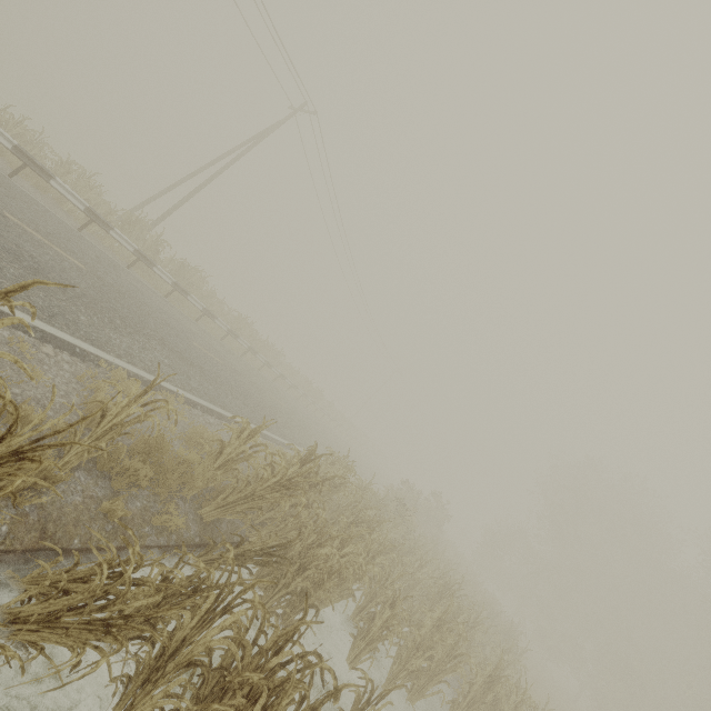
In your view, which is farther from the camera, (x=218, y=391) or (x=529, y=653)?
(x=529, y=653)

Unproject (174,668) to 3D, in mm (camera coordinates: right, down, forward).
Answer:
(-1460, 2529, 2875)

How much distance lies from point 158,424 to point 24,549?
1.49m

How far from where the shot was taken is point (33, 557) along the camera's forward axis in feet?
10.8

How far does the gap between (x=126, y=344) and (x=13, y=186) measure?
594 centimetres

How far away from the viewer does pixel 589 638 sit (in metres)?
27.2

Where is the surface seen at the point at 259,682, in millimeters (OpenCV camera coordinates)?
(-772, 2630, 2857)

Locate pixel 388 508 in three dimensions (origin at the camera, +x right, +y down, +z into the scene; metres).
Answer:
(1.19, 5.57, 12.95)

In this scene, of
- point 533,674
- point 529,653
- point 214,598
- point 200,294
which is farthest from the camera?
point 529,653

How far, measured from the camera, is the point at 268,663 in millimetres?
3227

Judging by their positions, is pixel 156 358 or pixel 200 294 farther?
pixel 200 294

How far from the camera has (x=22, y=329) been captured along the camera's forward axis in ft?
16.9

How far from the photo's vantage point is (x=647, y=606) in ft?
85.0

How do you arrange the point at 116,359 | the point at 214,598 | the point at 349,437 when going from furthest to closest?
the point at 349,437
the point at 116,359
the point at 214,598

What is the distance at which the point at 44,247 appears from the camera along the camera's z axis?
24.8 feet

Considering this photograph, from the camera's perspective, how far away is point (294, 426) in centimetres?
1700

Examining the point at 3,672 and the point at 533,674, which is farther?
the point at 533,674

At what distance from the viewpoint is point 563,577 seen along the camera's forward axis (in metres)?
28.2

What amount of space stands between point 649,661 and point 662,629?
2579 mm
